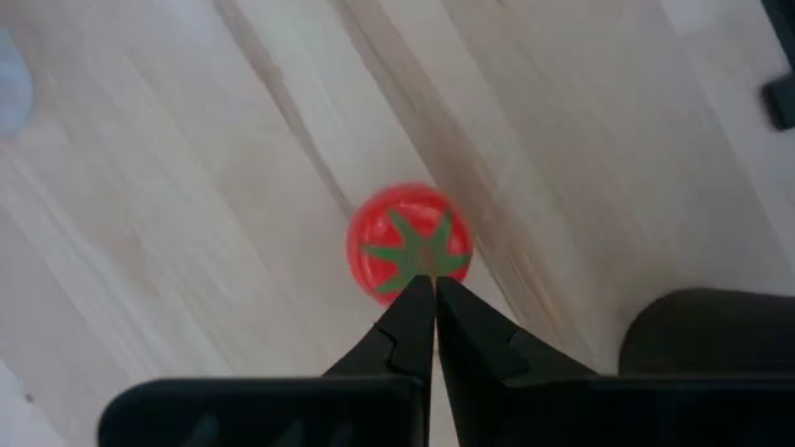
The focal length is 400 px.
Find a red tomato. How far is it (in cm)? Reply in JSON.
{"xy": [410, 242], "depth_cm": 16.1}
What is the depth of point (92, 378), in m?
0.206
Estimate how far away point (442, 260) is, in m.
0.162
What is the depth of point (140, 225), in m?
0.199
